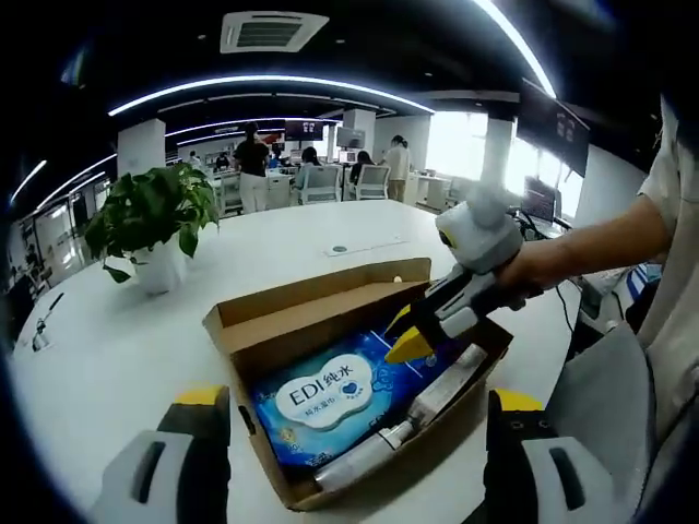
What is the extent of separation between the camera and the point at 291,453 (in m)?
0.161

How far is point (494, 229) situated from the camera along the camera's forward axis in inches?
6.95

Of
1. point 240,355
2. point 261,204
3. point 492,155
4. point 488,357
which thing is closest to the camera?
point 240,355

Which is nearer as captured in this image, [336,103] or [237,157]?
[237,157]

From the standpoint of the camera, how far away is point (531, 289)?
0.611 ft

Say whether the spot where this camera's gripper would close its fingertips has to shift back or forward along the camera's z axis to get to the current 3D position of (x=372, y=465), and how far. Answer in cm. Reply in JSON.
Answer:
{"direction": "forward", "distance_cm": 3.8}

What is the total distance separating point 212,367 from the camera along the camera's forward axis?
26.6 centimetres

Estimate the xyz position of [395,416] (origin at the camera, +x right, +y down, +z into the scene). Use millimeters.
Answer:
(36, 133, 206)

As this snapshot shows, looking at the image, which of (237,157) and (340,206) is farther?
(237,157)

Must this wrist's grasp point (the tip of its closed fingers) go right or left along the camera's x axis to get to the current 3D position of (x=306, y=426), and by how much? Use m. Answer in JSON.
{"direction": "left", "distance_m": 0.049}

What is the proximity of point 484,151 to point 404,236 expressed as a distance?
4.572 m

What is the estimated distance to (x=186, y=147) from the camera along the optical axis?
406.2 centimetres

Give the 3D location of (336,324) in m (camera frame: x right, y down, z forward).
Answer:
(-0.027, 0.045, 0.260)

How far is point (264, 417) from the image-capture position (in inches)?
7.45

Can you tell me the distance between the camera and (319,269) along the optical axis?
1.740ft

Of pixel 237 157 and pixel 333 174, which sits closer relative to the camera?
pixel 237 157

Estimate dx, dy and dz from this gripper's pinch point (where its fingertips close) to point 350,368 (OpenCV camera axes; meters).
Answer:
(-0.009, 0.042, 0.121)

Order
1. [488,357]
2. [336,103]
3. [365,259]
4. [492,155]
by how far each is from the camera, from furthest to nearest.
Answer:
[336,103] → [492,155] → [365,259] → [488,357]

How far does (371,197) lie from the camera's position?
3.035m

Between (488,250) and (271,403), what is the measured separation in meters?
0.259

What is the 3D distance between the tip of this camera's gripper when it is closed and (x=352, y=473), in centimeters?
12.1

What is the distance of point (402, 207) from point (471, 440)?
115.3 centimetres

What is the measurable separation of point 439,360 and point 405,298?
0.330 feet

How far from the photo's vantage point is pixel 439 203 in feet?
14.487

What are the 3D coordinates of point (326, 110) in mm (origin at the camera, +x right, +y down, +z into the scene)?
(-964, -4834, 4980)

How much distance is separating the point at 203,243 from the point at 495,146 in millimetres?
5042

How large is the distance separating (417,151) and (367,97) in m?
1.811
